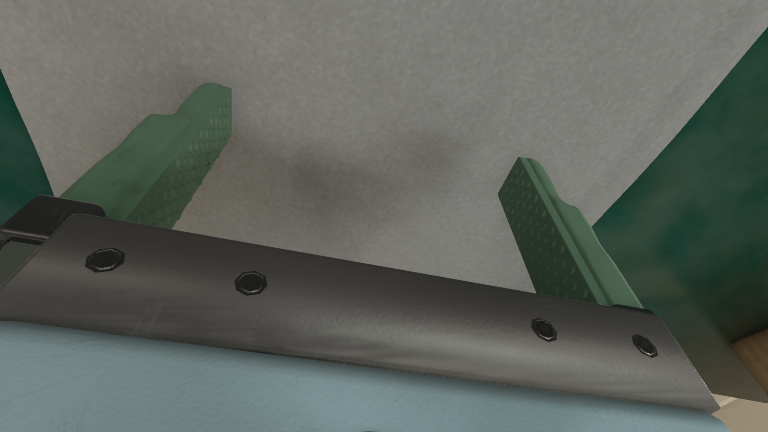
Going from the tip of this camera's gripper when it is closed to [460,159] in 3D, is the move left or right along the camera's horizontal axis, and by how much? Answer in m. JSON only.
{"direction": "right", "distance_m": 0.044}

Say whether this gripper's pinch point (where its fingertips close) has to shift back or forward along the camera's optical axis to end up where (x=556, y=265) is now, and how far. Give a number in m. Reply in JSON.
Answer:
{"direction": "back", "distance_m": 0.034}

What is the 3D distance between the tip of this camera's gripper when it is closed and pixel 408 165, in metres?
0.061

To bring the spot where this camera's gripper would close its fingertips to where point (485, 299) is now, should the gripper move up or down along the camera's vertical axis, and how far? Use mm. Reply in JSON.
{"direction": "down", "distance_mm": 43}

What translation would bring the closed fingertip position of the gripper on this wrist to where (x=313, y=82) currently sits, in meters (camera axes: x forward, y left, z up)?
(0.029, 0.031, 0.035)

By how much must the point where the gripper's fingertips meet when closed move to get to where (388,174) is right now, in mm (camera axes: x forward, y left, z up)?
(63, -5, -4)

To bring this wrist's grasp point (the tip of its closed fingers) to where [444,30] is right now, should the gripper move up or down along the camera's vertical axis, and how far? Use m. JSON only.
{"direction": "up", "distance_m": 0.053}

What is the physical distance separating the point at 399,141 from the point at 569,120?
0.088 metres

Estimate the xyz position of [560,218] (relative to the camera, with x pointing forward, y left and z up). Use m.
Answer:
(0.124, -0.057, -0.001)

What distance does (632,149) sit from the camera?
20.7 centimetres

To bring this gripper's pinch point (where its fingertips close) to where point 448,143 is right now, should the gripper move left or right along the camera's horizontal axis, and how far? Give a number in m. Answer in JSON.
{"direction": "right", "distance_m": 0.037}

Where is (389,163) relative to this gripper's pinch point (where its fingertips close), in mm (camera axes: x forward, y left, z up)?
(58, -5, 1)

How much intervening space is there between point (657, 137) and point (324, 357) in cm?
22.2

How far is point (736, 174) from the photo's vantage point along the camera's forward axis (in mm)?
225

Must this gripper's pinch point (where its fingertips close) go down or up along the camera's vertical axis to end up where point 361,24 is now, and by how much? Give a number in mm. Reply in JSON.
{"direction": "up", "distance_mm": 55}

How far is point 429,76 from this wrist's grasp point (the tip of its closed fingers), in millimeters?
53

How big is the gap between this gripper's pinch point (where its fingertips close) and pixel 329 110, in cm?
5.2

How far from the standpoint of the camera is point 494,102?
186 millimetres

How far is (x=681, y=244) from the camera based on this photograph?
0.262 m

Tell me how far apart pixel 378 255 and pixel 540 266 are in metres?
0.143
